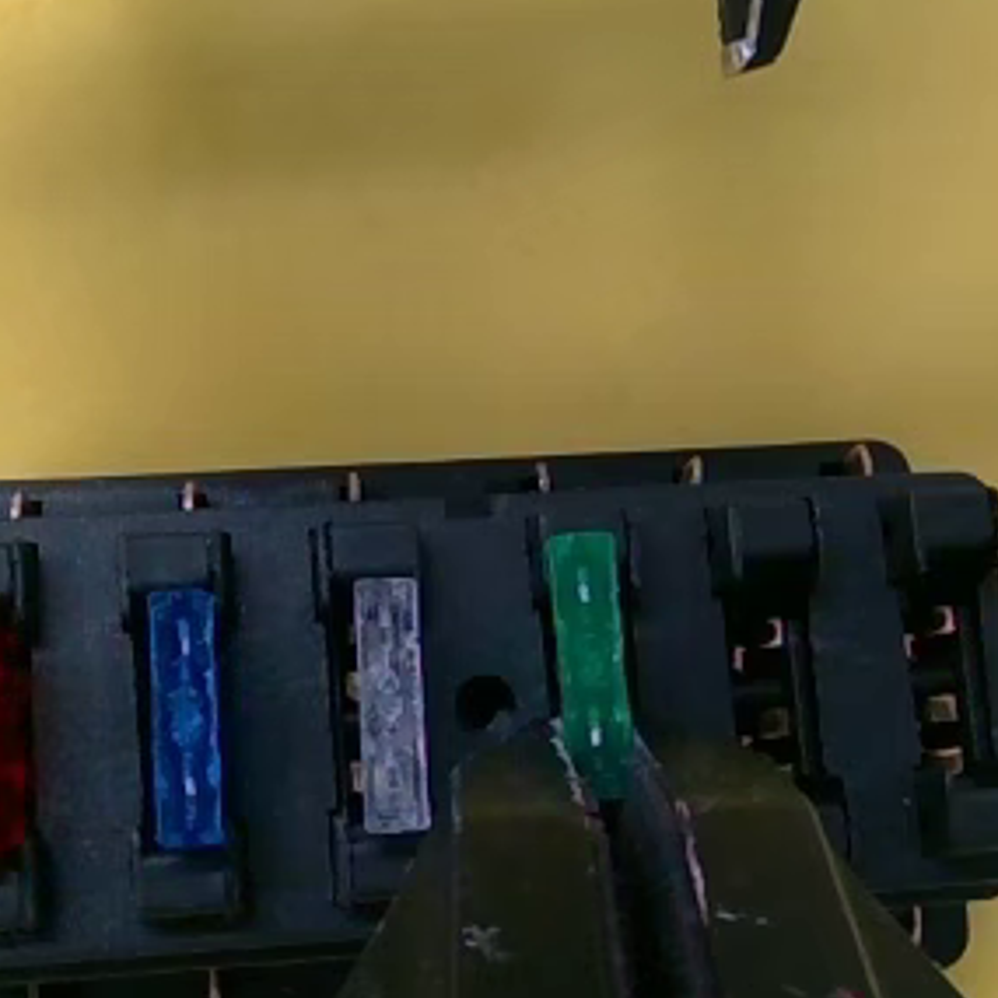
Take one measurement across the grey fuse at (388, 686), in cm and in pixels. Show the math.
Actual span ≈ 1.9 cm
Endpoints: (383, 578), (395, 830)
Apparent span = √((395 - 383)² + (830 - 578)²) = 252 px
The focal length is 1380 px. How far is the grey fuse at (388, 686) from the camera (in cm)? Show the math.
Depth = focal length · actual span / apparent span = 1380 · 1.9 / 252 = 10.4 cm
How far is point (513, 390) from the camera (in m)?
0.139
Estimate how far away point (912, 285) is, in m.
0.145
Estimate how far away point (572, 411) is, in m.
0.139
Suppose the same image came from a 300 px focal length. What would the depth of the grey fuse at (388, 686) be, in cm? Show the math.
Depth = focal length · actual span / apparent span = 300 · 1.9 / 252 = 2.3 cm
